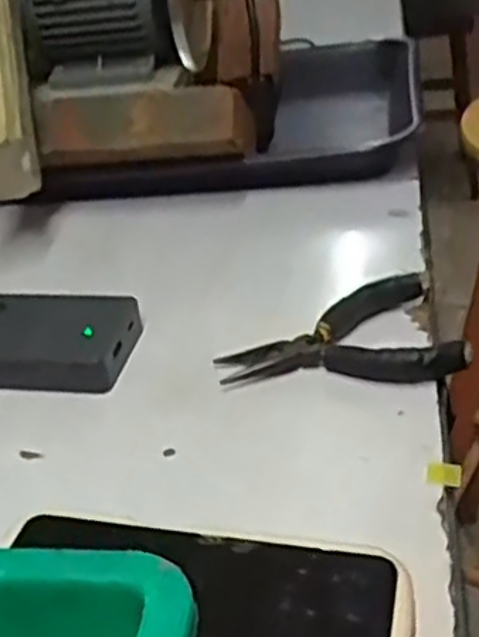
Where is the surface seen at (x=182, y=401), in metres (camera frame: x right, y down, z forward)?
(-0.030, 0.043, 0.433)

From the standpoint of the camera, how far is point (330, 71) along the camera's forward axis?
2.847 ft

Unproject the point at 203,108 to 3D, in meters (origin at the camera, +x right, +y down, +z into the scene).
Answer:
(-0.026, -0.147, 0.608)

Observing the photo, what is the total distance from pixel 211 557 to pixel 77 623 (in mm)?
90

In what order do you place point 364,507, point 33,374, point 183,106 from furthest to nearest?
point 183,106 > point 33,374 > point 364,507

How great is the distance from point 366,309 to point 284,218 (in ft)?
0.56

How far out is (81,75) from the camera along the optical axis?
70.7 centimetres

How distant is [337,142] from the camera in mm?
779

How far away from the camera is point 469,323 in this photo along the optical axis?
1071mm

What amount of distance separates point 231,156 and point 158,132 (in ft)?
0.18

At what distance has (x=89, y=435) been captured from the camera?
16.61 inches

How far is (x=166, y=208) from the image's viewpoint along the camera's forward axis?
0.65 metres

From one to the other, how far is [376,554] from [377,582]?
1.3 cm

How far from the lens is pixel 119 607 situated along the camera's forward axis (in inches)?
9.43

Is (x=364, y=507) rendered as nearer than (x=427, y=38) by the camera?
Yes

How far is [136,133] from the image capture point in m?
0.61

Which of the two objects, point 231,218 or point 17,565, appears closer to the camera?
point 17,565

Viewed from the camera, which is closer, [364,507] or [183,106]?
[364,507]

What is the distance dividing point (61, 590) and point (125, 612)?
0.02m

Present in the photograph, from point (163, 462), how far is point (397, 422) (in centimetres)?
11.5

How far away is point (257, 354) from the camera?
0.45 m

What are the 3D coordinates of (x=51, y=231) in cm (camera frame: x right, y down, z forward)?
(-14.2, -6.5, 63.9)

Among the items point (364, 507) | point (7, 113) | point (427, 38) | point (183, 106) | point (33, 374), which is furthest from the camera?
point (427, 38)
